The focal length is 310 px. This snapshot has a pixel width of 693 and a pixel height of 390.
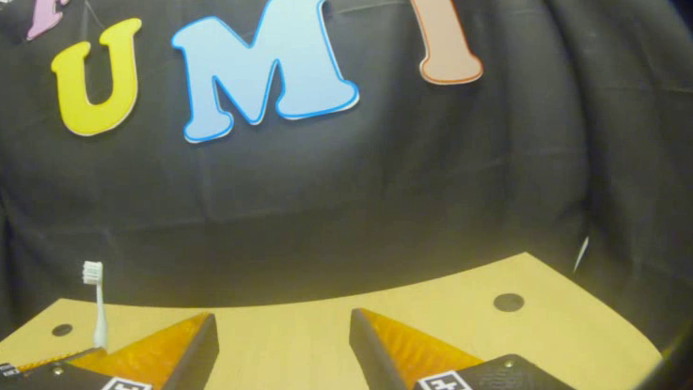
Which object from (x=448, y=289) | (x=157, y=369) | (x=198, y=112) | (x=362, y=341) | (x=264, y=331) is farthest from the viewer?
(x=198, y=112)

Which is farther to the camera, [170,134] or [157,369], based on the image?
[170,134]

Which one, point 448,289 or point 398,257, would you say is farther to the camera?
point 398,257

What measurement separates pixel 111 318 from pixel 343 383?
0.488 m

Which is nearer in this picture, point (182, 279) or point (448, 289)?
point (448, 289)

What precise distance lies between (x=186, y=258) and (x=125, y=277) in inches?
8.09

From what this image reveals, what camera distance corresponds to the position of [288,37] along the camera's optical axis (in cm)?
52.7

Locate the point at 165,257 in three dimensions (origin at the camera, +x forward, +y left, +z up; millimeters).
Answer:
(575, 399, -165)

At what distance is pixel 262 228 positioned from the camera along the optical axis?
0.568 metres

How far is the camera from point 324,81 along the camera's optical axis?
1.761 ft

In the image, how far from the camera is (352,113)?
545mm

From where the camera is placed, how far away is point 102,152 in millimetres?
544

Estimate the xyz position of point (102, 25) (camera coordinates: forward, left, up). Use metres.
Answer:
(0.509, 0.659, 0.561)

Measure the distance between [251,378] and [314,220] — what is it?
0.340 m

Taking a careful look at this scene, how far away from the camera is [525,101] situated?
551 mm

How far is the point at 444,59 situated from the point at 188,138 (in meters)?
0.565

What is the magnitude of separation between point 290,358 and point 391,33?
2.205 feet

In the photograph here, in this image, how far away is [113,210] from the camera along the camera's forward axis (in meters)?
0.556

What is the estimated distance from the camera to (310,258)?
0.577m

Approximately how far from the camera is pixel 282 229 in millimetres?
569

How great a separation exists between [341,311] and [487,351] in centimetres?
25.9

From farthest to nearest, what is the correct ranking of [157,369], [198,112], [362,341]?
1. [198,112]
2. [362,341]
3. [157,369]

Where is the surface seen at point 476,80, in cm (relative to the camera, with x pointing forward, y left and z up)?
(54.6, -28.3, 26.0)
